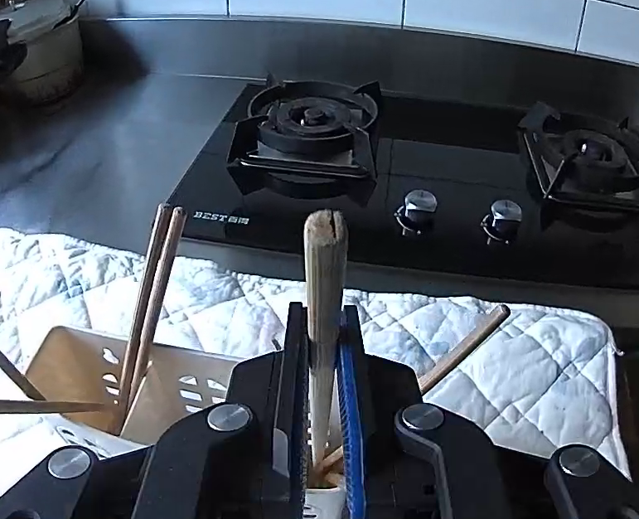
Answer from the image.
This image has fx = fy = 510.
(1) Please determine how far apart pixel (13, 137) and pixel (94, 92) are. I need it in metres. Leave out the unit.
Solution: 0.20
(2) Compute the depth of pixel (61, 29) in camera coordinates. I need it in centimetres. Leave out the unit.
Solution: 81
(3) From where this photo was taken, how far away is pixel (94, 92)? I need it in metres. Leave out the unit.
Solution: 0.91
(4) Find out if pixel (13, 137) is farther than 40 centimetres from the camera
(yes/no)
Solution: yes
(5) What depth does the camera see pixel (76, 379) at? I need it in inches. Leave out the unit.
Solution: 12
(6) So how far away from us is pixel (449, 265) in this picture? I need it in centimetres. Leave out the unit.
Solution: 58
